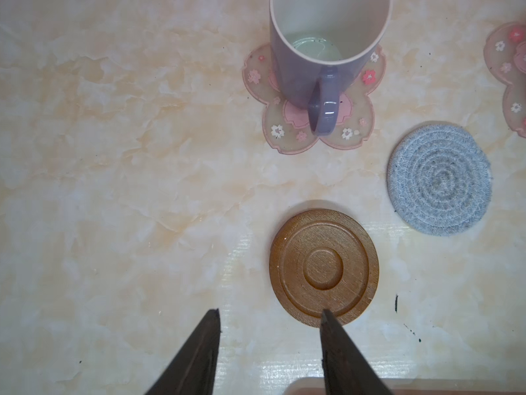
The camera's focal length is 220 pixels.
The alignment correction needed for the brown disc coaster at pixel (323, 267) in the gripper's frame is 5.8 centimetres to the right and 7.7 centimetres down.
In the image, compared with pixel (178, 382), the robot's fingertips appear higher.
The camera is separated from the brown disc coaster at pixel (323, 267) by 22.6 centimetres.
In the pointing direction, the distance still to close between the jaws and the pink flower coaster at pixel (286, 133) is 18.1 centimetres.
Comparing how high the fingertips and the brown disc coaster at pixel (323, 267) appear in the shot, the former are lower.
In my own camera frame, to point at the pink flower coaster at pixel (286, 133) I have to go up.
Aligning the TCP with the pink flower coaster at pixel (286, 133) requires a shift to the right.
